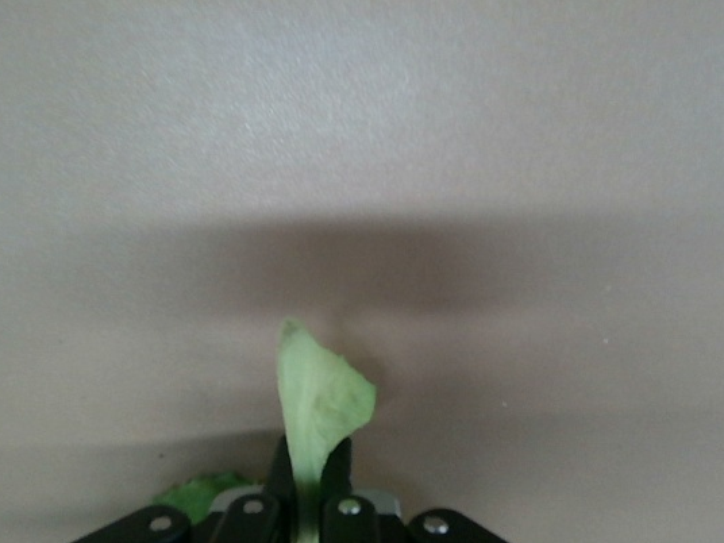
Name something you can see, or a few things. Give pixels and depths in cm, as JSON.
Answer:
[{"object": "leaf", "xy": [320, 401], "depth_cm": 13.9}]

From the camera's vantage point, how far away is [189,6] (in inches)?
5.71

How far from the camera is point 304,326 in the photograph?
16.0 centimetres

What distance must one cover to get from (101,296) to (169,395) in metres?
0.037

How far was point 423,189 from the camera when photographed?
0.155m

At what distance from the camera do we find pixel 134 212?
0.154m

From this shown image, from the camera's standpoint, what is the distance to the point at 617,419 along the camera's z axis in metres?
0.168

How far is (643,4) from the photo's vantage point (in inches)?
5.80

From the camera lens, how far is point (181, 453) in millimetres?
167

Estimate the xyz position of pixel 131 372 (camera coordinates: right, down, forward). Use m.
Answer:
(-0.073, 0.032, 0.162)

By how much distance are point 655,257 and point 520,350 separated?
0.049 meters

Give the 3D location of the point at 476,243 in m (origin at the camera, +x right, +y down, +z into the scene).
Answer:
(0.034, -0.008, 0.158)

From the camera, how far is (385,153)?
0.153 meters

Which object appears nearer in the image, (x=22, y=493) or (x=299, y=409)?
(x=299, y=409)

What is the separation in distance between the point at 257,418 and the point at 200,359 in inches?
1.02

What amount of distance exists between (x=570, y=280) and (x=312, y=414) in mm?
87

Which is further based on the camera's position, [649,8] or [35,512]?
[35,512]
